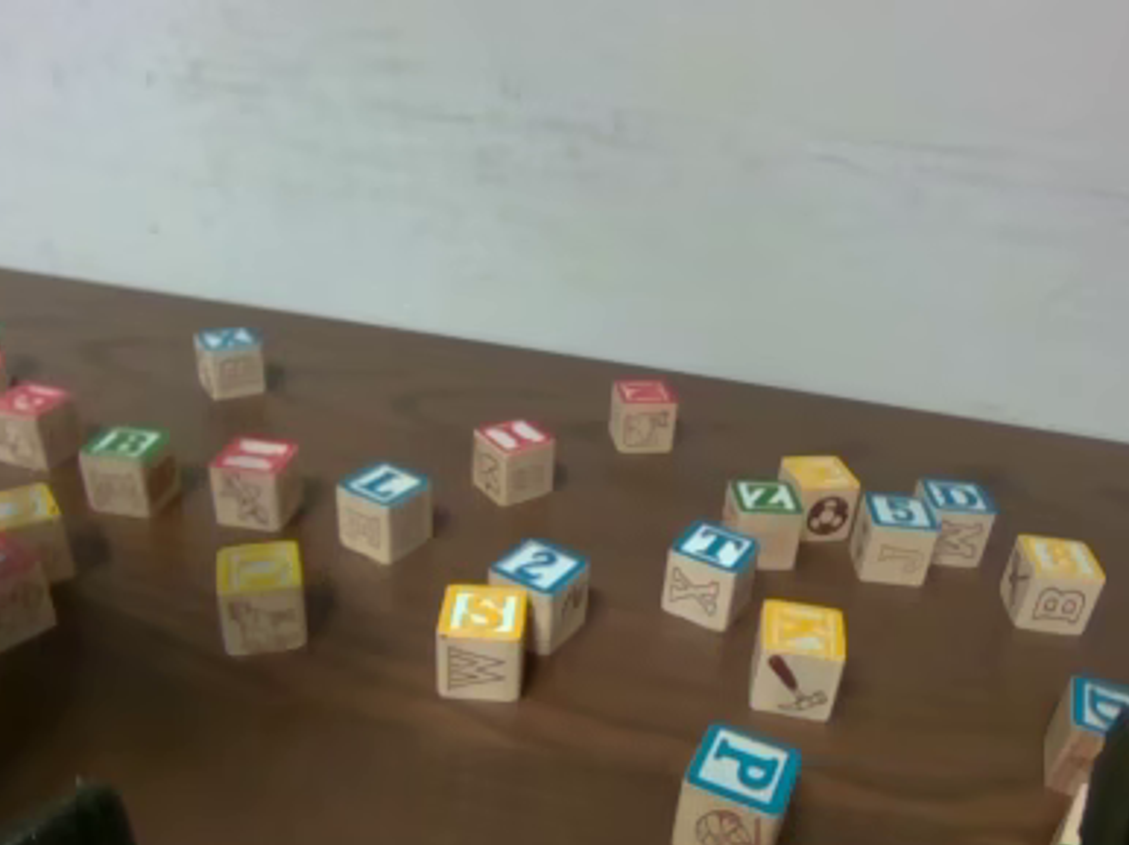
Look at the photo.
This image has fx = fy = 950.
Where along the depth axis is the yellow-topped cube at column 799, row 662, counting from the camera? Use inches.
Approximately 13.4 inches
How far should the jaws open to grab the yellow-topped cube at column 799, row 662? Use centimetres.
Approximately 3.2 centimetres
